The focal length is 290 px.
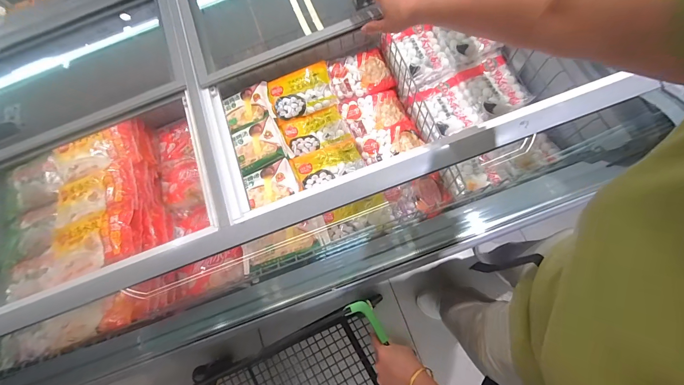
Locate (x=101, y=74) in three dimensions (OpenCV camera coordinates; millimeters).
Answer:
(-670, -327, 810)

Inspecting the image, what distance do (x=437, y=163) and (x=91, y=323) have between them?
0.910m

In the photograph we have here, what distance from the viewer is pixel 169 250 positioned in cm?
48.5

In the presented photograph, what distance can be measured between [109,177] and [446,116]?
3.445 feet

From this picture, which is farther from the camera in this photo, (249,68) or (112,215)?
(112,215)

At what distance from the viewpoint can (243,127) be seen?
3.163 feet

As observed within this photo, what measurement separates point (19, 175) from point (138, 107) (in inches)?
28.91

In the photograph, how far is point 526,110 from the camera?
49.7cm

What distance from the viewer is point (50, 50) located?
73.7cm

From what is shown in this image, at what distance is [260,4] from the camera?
2.794ft

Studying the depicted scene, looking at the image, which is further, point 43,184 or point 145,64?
point 43,184

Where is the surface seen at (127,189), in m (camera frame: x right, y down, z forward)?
(-0.644, -0.010, 0.875)

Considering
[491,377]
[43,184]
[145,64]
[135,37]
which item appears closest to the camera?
[491,377]

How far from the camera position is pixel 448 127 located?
0.881 metres

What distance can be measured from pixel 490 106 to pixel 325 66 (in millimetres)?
549

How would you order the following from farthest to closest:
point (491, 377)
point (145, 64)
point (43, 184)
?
point (43, 184)
point (145, 64)
point (491, 377)

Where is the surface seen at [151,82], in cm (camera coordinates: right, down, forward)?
(-58.6, -33.7, 89.6)

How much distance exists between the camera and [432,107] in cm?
90.7

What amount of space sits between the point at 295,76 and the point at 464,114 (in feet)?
1.870

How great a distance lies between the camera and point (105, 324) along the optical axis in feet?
2.308

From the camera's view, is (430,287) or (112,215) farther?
(430,287)

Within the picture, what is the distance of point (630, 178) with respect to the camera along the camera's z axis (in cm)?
21.7

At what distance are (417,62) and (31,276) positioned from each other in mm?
1342
